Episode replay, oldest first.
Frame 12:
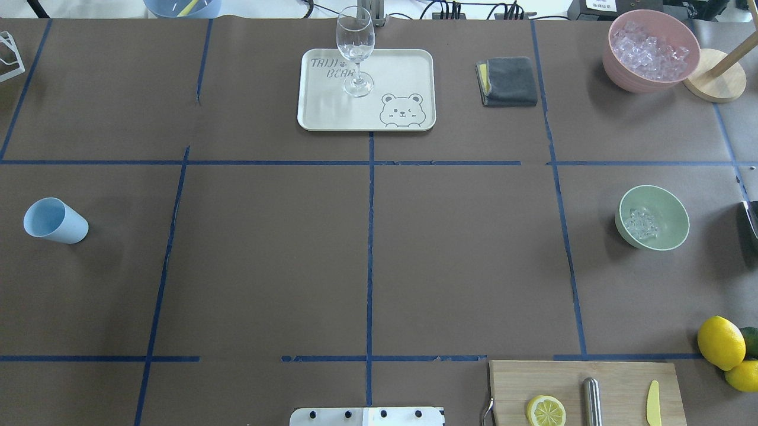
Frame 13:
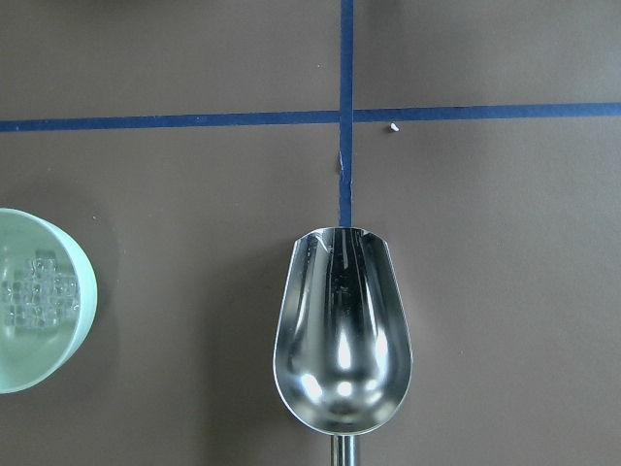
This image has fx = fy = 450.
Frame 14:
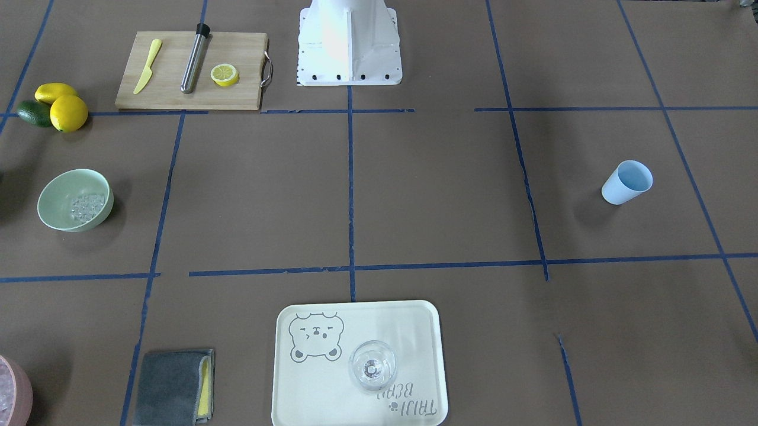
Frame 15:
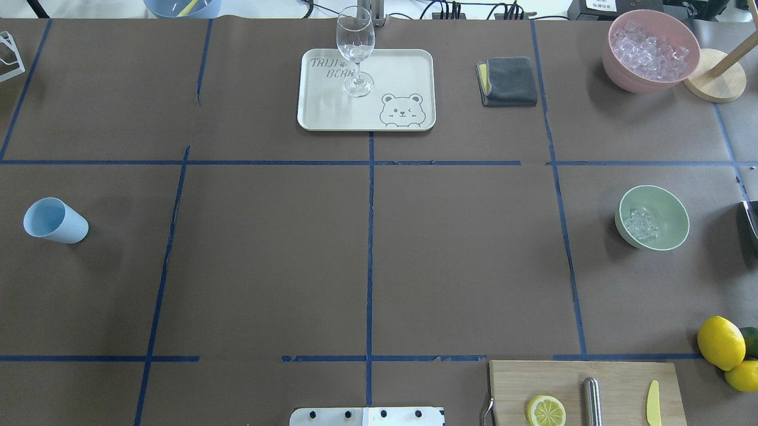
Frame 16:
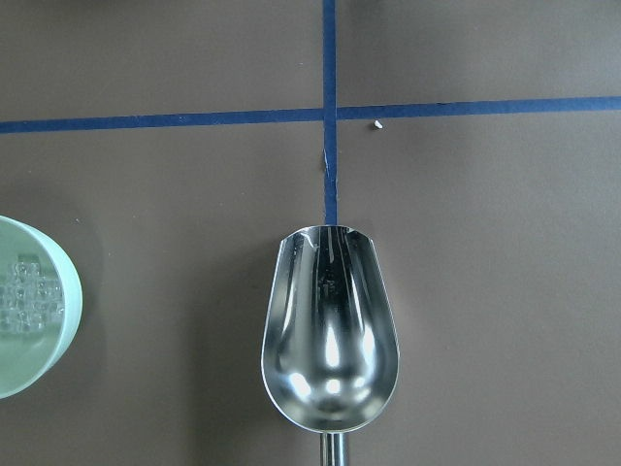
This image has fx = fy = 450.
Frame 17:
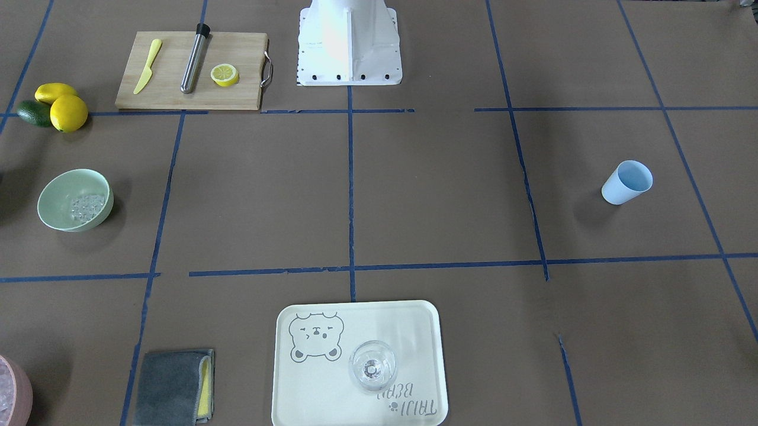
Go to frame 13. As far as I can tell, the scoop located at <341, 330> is 33.2 centimetres from the camera.
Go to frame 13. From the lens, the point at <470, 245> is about 34.7 centimetres away.
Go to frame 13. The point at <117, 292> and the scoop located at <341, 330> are 19.2 centimetres apart.
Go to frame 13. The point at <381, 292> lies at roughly 33.5 centimetres from the camera.
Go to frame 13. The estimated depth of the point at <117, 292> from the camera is 37.8 centimetres.
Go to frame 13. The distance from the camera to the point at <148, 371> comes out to 37.2 centimetres.
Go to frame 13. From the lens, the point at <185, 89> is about 37.7 centimetres away.
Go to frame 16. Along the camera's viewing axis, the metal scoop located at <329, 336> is 33.3 centimetres out.
